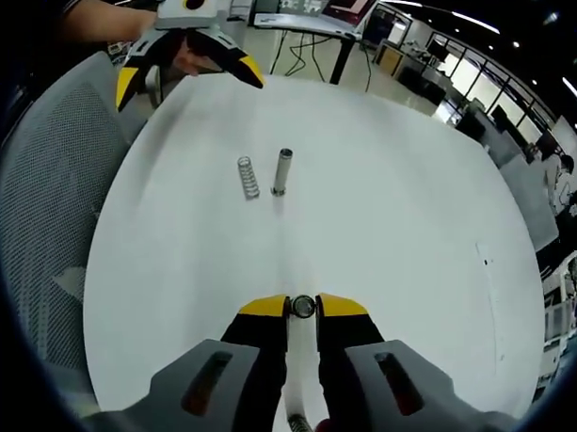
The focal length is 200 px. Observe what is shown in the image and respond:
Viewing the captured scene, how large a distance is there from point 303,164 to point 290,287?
0.510ft

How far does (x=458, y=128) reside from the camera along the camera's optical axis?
279.1 cm

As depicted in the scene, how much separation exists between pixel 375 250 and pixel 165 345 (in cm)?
23.1

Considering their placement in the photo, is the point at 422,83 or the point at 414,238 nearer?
the point at 414,238

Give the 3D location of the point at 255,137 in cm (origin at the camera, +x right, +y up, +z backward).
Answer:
(-4.7, 11.0, -26.4)

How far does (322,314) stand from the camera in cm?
8.3

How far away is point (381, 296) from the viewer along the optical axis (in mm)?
176

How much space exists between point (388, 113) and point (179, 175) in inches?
18.85

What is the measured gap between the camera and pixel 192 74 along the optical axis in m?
0.22

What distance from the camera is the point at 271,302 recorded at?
0.331 feet

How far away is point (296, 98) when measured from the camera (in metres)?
0.35

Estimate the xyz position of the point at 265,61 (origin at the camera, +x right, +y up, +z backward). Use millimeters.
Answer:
(-327, 2062, -2073)

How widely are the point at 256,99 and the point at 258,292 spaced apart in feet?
1.08

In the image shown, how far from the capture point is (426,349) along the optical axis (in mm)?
146

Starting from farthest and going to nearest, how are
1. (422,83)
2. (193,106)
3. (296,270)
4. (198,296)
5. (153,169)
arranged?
1. (422,83)
2. (193,106)
3. (153,169)
4. (296,270)
5. (198,296)

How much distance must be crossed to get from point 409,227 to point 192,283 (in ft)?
0.85

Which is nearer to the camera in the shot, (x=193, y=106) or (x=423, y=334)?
(x=423, y=334)

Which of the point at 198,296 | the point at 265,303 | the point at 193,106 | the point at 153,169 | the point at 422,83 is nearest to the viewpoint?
the point at 265,303

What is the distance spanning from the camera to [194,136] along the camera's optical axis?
0.816 ft

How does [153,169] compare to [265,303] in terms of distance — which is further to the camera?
[153,169]

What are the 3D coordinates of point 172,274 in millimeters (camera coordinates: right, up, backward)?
(-106, -54, -155)

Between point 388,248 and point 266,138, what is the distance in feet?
0.71

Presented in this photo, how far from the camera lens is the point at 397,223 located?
0.23 m
